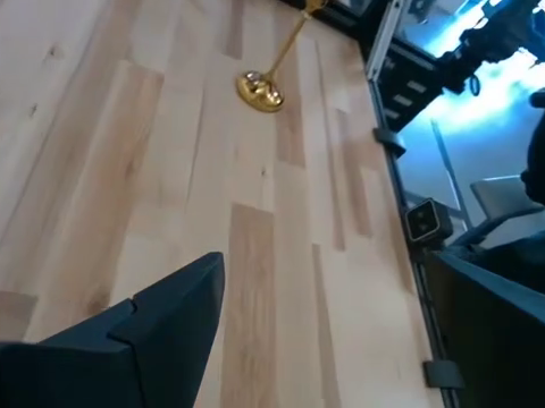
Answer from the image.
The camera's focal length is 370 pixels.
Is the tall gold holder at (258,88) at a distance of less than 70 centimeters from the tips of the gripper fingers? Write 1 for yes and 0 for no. 1
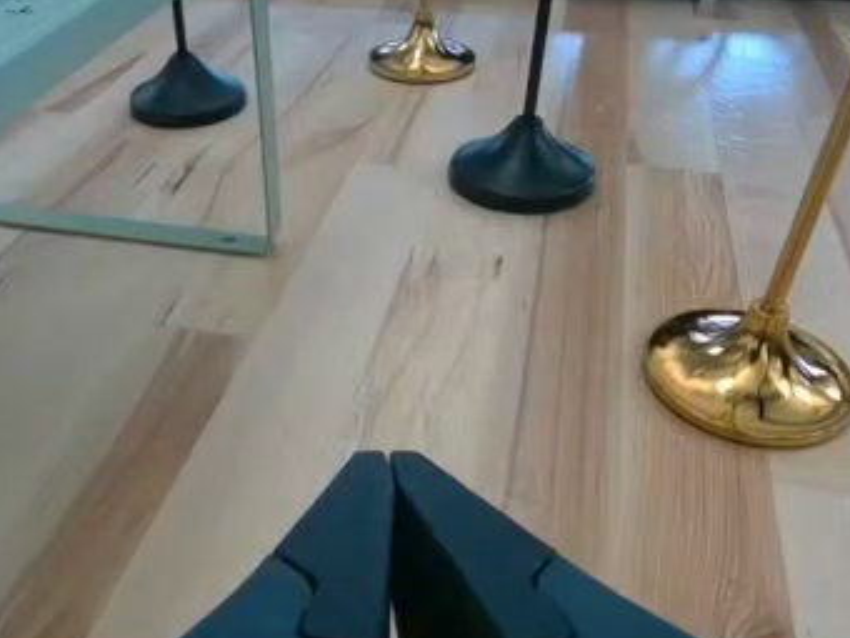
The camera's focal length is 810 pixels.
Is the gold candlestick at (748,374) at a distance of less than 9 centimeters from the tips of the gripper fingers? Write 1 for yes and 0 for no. 0
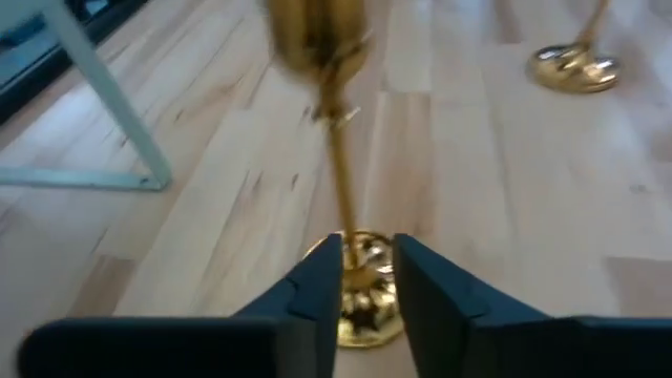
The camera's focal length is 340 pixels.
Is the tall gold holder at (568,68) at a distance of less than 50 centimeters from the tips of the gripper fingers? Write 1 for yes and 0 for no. 1
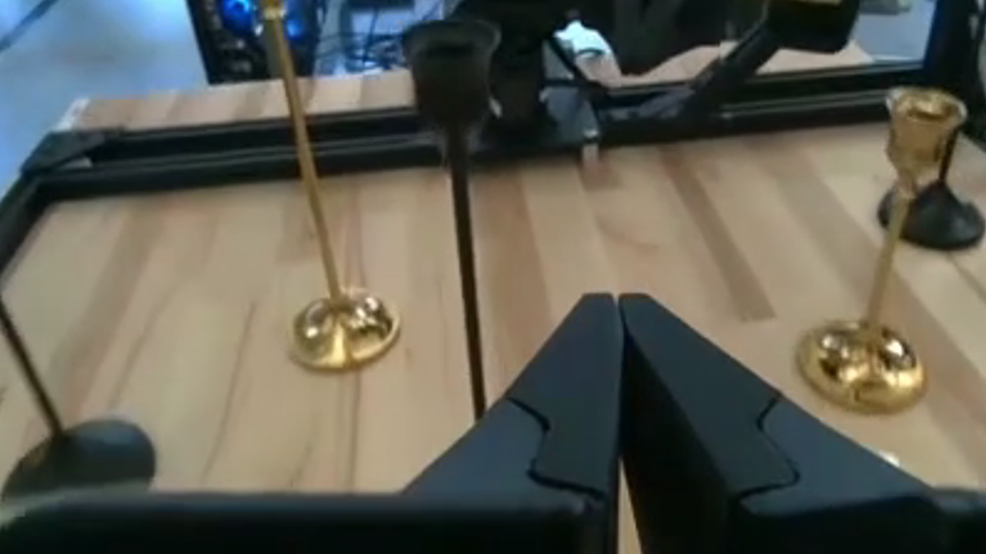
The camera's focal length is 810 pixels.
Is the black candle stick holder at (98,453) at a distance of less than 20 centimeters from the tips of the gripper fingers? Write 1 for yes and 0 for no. 0
